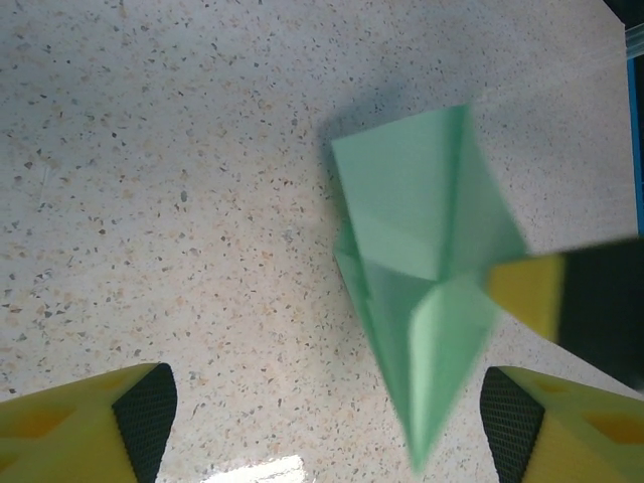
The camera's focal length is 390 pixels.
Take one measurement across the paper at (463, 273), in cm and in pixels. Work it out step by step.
Physical span ≈ 10.5 cm
Opposite edges: (357, 313), (524, 251)
Span in the image = √((524 - 357)² + (313 - 251)²) = 178 px
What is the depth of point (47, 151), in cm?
16.5
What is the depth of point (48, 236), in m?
0.16
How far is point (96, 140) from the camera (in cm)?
17.6
